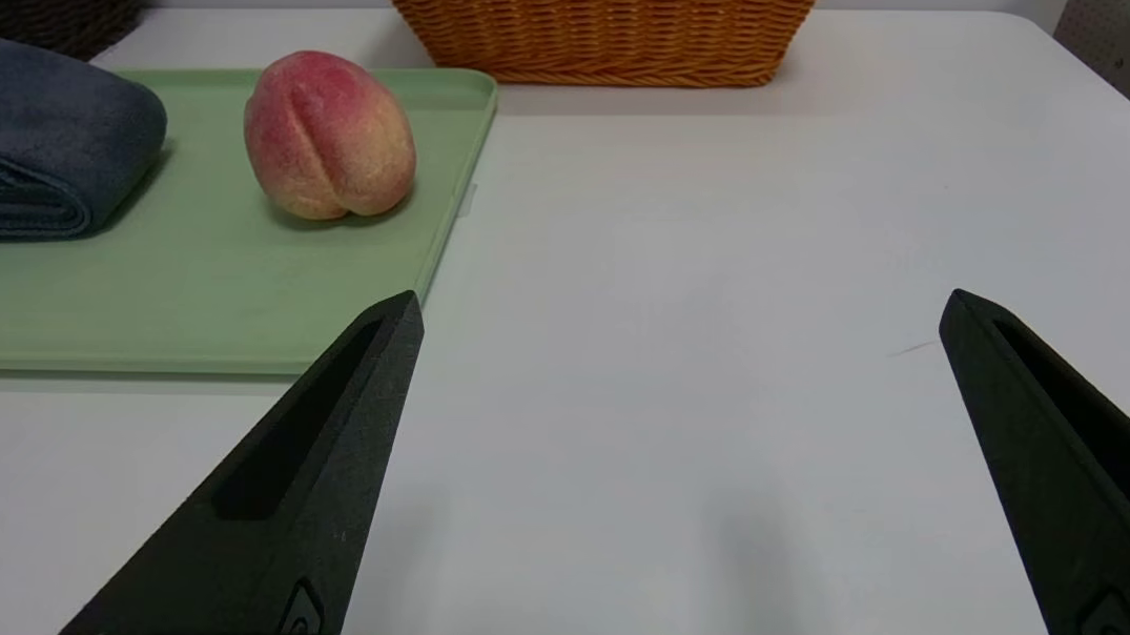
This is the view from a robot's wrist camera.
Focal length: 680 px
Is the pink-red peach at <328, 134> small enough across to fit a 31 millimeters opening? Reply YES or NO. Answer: NO.
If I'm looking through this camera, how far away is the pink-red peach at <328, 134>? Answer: Depth: 28.7 centimeters.
